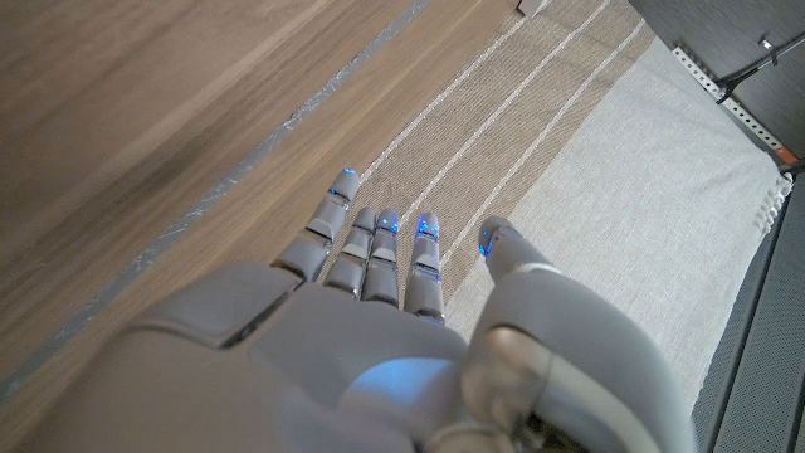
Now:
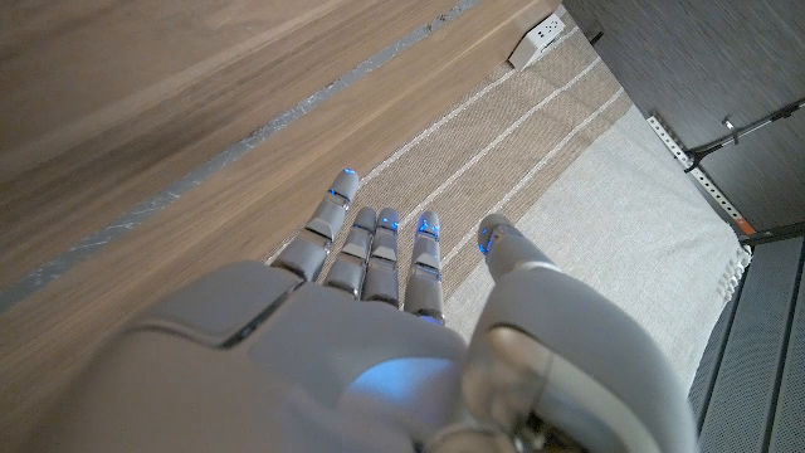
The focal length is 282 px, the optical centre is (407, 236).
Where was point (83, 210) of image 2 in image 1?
[167, 201]
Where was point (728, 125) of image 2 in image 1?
[766, 44]
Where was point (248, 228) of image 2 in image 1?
[288, 210]
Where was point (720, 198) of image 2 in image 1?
[756, 127]
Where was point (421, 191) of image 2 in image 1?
[441, 158]
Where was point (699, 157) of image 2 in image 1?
[732, 86]
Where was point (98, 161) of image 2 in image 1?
[178, 155]
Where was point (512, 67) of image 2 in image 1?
[522, 15]
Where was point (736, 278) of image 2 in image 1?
[775, 209]
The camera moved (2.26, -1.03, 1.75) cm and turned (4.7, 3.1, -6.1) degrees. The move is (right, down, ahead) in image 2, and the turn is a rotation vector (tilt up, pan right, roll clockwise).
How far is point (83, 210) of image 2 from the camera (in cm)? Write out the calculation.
In image 1: (167, 201)
Lens distortion: small
Without the rotation = (167, 201) rotated by (-4.7, -3.1, 6.1) degrees = (146, 196)
Disparity in x = 146 - 83 = 63 px
Pixels from centre = 146 - 407 = -261 px
Depth = (focal length × move right - pixels from centre × move ahead) / disparity = (282 × 2.26 - (-261) × 1.75) / 63 = (637.32 - (-456.75)) / 63 = 1094.07 / 63 = 17.4 cm
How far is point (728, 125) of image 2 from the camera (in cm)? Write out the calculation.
In image 1: (766, 44)
Lens distortion: small, but non-square pixels can throw off triangulation
Depth ≈ 145.2 cm
